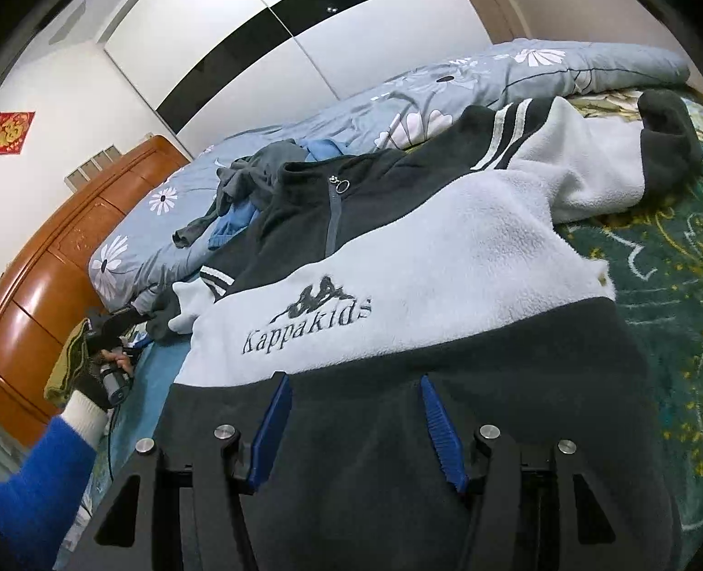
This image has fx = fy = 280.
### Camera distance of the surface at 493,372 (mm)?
Its depth is about 107 millimetres.

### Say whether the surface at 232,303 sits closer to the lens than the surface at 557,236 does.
no

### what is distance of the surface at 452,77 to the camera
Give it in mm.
About 400 millimetres.

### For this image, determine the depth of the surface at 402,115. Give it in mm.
Roughly 387 millimetres from the viewpoint.

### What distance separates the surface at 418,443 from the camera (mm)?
Roughly 108 millimetres.

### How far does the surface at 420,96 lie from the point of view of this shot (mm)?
Roughly 382 millimetres from the viewpoint.

